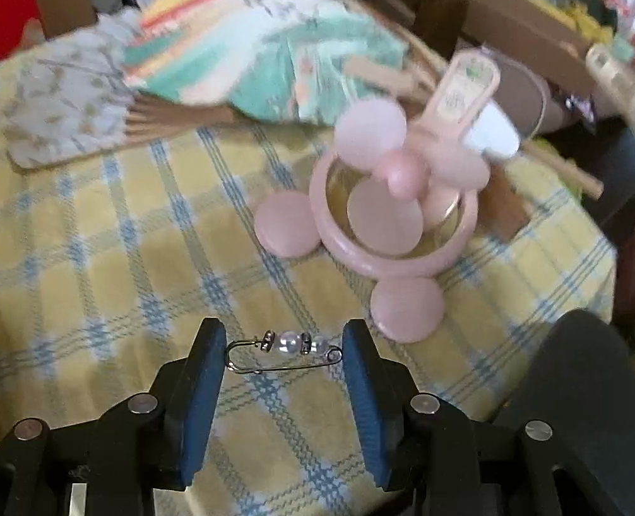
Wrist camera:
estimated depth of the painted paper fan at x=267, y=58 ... 22.0 centimetres
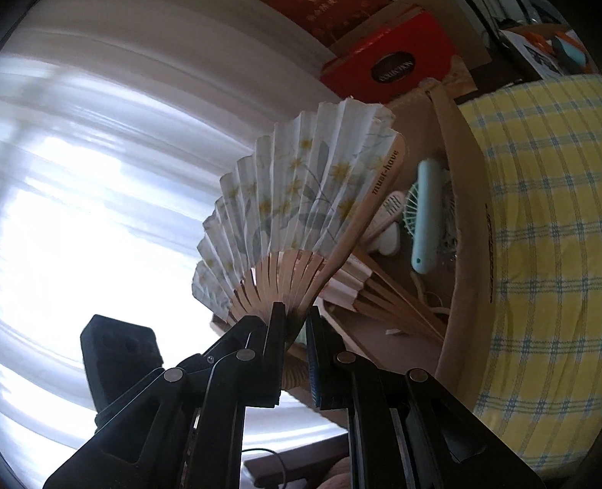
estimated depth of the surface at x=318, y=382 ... 7.1 centimetres
